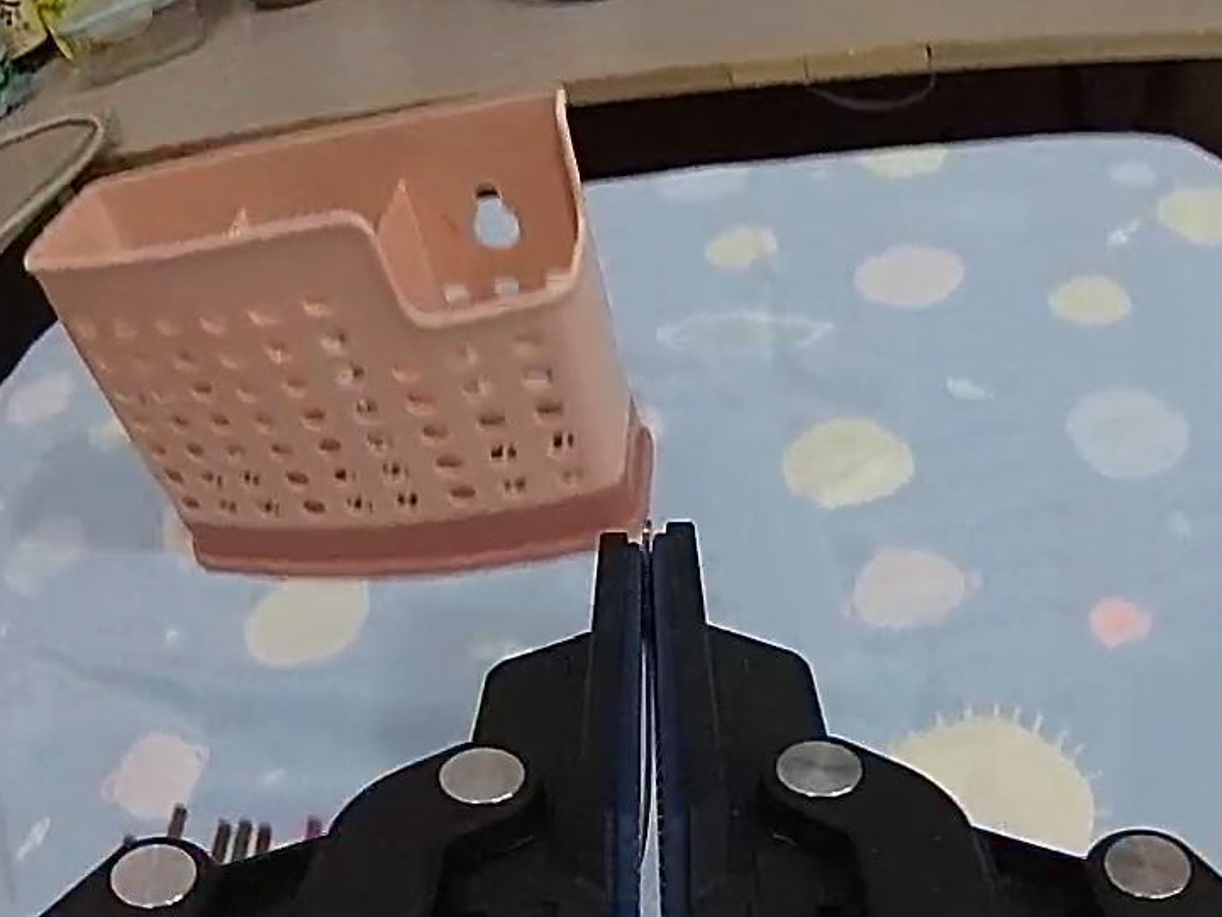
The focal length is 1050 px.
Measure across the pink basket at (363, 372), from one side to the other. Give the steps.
Physical size ≈ 15.9 cm
Opposite edges: (290, 136), (386, 573)
Size in the image = √((386 − 290)² + (573 − 136)²) = 447 px
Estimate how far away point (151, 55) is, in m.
0.819
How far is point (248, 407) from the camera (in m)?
0.327
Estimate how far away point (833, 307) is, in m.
0.441
